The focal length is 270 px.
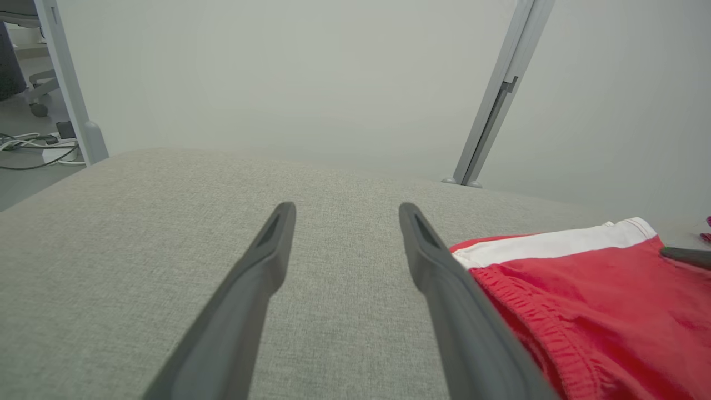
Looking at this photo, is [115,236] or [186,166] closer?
[115,236]

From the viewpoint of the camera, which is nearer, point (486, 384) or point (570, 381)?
point (486, 384)

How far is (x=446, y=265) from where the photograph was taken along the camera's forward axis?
75 mm

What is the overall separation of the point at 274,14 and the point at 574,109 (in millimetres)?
696

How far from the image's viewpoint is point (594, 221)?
35.5cm

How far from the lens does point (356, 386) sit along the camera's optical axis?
0.504 ft

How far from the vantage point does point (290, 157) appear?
72.7 centimetres

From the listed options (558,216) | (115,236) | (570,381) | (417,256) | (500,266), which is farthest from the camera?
(558,216)

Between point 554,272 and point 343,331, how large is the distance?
163mm

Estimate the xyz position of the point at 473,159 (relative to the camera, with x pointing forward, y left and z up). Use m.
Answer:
(0.700, -0.305, 0.079)

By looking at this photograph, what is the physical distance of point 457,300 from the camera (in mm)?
66

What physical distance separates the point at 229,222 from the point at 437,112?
534 mm

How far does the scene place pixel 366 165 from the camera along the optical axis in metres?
0.72

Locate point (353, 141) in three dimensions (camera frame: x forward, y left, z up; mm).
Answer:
(690, 3, 123)

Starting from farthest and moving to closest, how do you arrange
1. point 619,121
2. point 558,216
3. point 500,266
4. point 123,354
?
point 619,121
point 558,216
point 500,266
point 123,354

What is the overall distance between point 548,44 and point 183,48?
0.80 meters

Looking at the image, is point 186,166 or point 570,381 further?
point 186,166

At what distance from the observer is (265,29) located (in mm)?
581

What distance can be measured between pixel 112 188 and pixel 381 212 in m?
0.30

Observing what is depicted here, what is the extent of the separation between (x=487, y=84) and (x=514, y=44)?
0.292 feet

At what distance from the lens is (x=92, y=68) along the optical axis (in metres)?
0.65

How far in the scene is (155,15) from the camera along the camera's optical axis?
0.58 metres

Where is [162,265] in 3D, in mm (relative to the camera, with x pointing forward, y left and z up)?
(207, 148, -59)
